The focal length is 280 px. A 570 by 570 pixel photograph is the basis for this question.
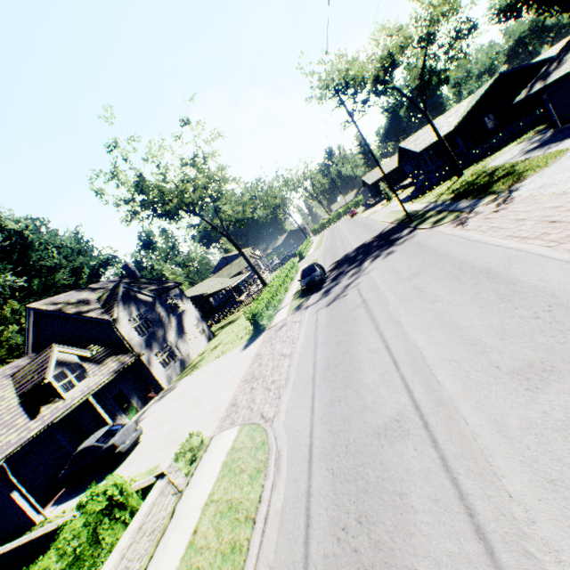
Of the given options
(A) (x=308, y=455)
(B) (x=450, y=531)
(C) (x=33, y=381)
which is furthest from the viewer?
(C) (x=33, y=381)

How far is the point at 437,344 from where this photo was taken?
24.8 ft

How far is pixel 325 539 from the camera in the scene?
15.7ft

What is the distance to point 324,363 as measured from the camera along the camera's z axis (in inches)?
409

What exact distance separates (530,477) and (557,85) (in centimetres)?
2871

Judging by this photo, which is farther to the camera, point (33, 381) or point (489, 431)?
point (33, 381)

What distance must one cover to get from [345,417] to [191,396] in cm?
1207

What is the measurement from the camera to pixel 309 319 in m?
16.3

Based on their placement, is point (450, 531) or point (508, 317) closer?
point (450, 531)

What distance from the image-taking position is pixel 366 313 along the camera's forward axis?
40.0ft

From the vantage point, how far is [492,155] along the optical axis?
1159 inches

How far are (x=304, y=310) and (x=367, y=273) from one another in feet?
15.2

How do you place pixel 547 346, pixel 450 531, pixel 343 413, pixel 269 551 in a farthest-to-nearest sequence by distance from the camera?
pixel 343 413, pixel 547 346, pixel 269 551, pixel 450 531

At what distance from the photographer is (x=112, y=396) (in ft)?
65.7

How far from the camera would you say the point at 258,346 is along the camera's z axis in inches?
693

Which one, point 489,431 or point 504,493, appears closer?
point 504,493

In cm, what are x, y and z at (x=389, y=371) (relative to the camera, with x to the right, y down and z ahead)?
(284, 235, 773)

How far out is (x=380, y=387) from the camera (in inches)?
290

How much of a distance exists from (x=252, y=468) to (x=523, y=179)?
19.7 meters

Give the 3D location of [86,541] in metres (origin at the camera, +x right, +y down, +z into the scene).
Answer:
(-4.61, 5.96, 6.63)

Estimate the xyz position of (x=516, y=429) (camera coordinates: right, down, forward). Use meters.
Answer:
(3.67, 2.30, 4.53)

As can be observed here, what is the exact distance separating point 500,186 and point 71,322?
31.5 meters

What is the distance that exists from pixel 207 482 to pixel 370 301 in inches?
369
